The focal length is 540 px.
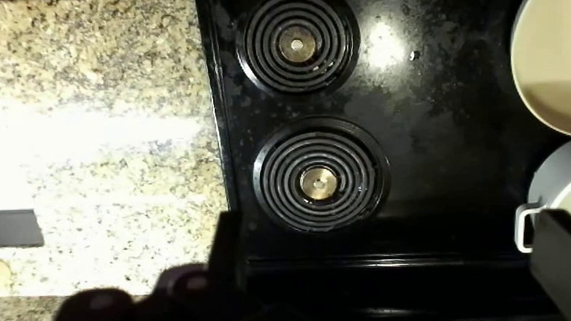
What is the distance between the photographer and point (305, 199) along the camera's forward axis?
3.046 ft

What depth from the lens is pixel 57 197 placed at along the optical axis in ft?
3.401

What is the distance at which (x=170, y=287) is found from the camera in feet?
0.373

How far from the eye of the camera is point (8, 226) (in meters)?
1.164

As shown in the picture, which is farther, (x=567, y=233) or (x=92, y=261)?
(x=92, y=261)

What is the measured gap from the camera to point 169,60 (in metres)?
0.898

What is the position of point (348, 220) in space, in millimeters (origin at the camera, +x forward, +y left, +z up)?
(939, -112, -107)

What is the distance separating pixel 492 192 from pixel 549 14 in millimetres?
298

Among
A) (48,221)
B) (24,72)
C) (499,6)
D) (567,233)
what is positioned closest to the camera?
(567,233)

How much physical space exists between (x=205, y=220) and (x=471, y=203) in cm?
48.7

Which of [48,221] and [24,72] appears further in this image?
[48,221]

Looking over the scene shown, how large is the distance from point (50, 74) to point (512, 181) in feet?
2.635

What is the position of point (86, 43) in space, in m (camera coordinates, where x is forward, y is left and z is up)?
(0.898, 0.328, 0.193)

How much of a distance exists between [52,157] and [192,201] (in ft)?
0.887

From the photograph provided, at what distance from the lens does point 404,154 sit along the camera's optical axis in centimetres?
88.7

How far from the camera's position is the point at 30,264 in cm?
110.6

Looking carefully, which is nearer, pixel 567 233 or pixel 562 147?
pixel 567 233

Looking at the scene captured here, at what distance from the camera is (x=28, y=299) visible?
1.121 meters

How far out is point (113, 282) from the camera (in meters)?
1.104

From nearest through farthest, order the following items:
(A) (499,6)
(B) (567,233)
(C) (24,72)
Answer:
(B) (567,233)
(A) (499,6)
(C) (24,72)

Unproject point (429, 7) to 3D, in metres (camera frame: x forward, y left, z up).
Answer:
(0.782, -0.209, 0.221)

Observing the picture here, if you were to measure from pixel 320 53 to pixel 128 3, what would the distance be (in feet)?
1.041

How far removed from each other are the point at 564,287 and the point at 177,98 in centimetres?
83.7
